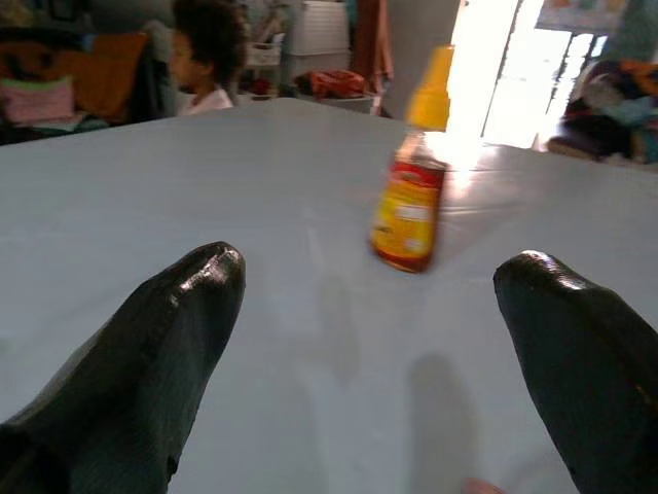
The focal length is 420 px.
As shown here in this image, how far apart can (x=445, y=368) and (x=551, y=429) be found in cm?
14.9

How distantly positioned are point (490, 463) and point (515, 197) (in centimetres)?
36.7

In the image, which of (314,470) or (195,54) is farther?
(195,54)

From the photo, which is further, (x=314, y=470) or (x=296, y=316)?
(x=296, y=316)

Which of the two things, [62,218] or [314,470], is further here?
[62,218]

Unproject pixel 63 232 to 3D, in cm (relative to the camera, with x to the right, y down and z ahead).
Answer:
(-20.5, -0.7, 32.1)

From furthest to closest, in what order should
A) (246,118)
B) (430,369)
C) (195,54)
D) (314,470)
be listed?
1. (195,54)
2. (246,118)
3. (430,369)
4. (314,470)

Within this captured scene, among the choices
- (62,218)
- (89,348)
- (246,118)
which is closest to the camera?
(89,348)

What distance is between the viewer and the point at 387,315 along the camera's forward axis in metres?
0.27

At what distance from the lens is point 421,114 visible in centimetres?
25.8

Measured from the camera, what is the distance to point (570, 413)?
76mm

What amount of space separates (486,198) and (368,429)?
0.35 metres

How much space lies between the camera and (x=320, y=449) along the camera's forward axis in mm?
181

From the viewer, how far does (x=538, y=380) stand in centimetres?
8.6

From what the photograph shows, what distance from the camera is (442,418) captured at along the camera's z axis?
0.653 feet

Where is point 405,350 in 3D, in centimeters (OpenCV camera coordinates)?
(4.4, 6.2, 23.8)

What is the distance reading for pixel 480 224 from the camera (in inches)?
15.81

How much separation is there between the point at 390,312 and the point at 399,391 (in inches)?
2.53

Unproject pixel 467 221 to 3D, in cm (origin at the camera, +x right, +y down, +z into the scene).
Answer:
(13.4, -1.9, 40.3)

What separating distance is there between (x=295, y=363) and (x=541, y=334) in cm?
15.8

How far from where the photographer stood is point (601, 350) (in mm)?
68

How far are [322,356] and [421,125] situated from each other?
15.1 cm

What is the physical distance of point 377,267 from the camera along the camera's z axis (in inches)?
12.31
